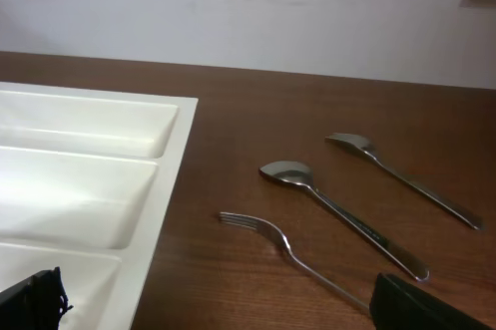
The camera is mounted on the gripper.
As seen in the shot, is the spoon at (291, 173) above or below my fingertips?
above
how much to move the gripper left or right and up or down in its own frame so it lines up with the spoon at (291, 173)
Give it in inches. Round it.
right by 3 in / down by 3 in
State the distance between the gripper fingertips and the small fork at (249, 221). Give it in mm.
about 219 mm
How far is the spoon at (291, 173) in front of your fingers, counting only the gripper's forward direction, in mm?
about 246 mm
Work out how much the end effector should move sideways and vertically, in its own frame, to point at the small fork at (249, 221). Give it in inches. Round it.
right by 1 in / down by 4 in
